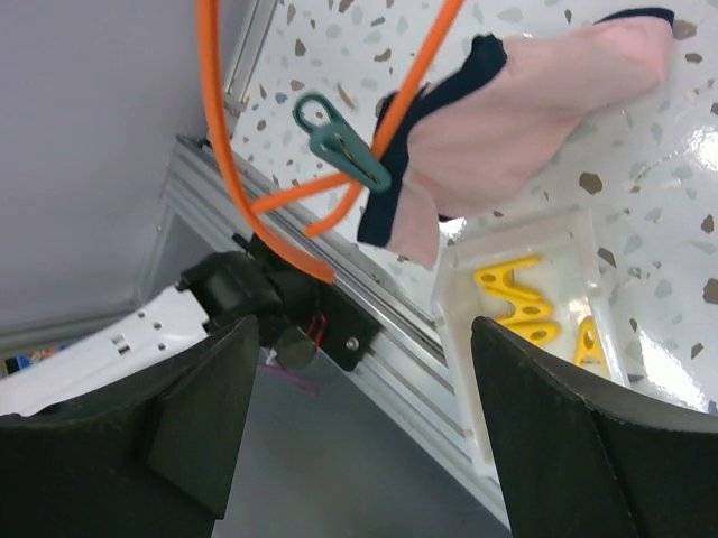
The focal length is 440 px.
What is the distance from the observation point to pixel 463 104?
0.743 feet

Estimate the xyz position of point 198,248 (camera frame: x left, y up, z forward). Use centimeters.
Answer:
(23.7, 3.8, 61.4)

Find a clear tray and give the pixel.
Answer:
(466,337)

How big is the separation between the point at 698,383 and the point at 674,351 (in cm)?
2.7

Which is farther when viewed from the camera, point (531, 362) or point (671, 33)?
point (671, 33)

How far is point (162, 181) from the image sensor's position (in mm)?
630

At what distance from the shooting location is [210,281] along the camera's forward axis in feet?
1.26

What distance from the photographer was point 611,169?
33.4 centimetres

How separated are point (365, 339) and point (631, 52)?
33.2cm

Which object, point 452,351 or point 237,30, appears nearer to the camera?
point 452,351

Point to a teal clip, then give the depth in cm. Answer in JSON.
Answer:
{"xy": [342, 147], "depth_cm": 18.5}

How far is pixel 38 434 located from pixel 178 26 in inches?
23.17

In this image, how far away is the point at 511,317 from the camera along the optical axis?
37.7cm

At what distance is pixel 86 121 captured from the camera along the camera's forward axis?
1.664 ft

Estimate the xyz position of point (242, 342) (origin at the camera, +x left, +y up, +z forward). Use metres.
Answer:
(0.037, -0.020, 0.129)

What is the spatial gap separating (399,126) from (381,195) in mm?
35

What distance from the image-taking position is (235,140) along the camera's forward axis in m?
0.55

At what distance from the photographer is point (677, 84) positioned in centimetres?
30.6

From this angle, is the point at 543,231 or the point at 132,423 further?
the point at 543,231
